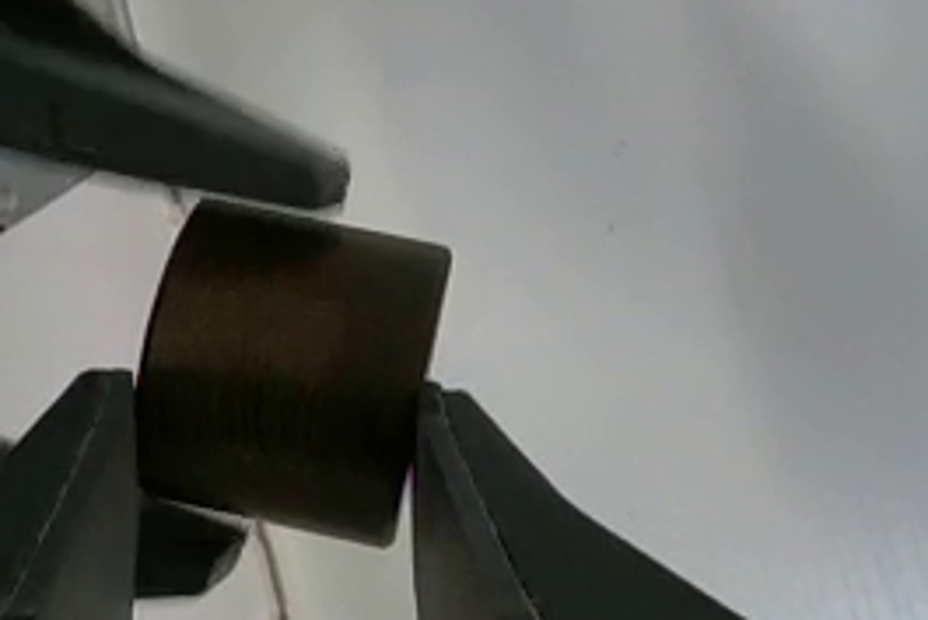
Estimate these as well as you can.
Q: I'd like to know the width of the dark brown round block. A rough figure will do. Don't use digits.
A: Twenty-nine millimetres.
